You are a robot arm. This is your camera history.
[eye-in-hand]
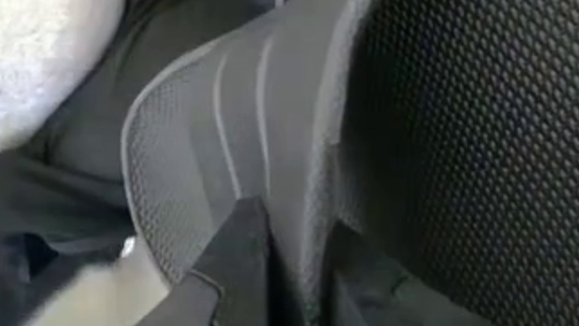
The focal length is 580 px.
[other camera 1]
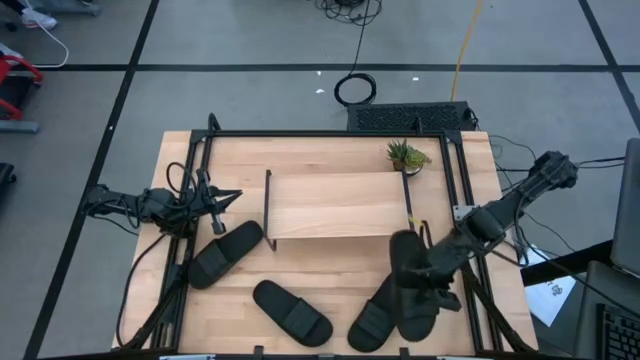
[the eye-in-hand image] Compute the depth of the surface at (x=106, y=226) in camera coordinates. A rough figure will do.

roughly 738 mm

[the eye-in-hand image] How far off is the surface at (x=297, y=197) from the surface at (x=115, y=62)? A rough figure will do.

roughly 646 mm

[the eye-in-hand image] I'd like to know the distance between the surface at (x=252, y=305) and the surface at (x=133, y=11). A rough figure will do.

roughly 672 mm

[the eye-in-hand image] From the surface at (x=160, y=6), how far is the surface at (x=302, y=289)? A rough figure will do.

roughly 650 mm

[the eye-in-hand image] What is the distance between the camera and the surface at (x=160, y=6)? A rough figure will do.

roughly 680 mm

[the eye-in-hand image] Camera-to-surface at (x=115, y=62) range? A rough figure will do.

roughly 683 mm

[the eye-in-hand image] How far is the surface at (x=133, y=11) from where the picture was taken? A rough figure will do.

roughly 680 mm

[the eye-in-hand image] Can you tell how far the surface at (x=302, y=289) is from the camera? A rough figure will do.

roughly 84 mm

